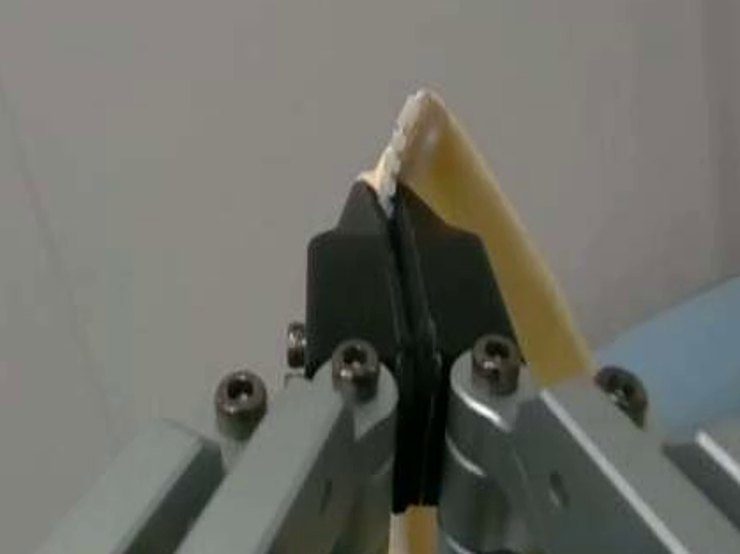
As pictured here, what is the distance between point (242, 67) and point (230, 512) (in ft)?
1.47

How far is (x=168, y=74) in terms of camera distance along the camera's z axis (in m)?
0.48

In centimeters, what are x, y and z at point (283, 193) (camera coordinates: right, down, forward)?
(-7.7, -5.5, 49.4)

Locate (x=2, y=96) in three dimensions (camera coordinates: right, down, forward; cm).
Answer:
(-31.8, -11.7, 46.2)

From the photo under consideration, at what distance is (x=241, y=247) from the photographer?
1.676 ft

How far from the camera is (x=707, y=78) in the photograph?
0.60m

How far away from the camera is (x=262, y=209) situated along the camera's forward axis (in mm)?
499

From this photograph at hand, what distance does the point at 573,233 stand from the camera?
0.57m

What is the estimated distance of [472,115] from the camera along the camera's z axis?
509mm

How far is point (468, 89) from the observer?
1.643ft

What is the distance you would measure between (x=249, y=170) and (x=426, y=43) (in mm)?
173

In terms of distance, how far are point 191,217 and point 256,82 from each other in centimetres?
11.0

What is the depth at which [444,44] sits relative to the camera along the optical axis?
1.582ft

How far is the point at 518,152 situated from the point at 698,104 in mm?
218

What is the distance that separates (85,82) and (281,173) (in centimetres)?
18.0

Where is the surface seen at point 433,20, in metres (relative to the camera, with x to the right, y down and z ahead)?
(0.052, -0.161, 0.473)

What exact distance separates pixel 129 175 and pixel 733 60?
2.001 ft

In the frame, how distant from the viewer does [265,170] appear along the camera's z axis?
0.49 metres
